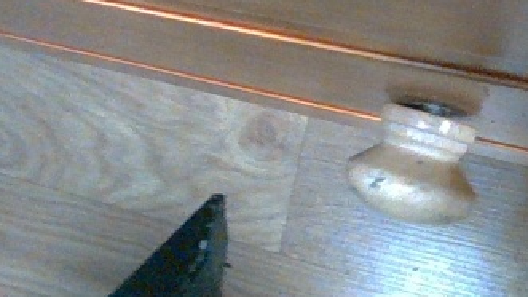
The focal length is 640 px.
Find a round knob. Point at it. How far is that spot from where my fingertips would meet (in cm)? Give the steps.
Where the fingertips would meet: pixel (382, 211), depth ≈ 10.0 cm
Round knob: pixel (413, 165), depth ≈ 11.5 cm
Forward = object depth - fingertip depth = 11.5 - 10.0 = 1.5 cm
Right of the fingertips ≈ 0.7 cm
Down from the fingertips ≈ -0.5 cm
Straight-line distance = √(forward² + right² + down²) = √(1.5² + 0.7² + (-0.5)²) = 1.7 cm
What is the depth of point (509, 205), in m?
0.41
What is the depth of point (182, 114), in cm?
48.2
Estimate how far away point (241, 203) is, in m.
0.46
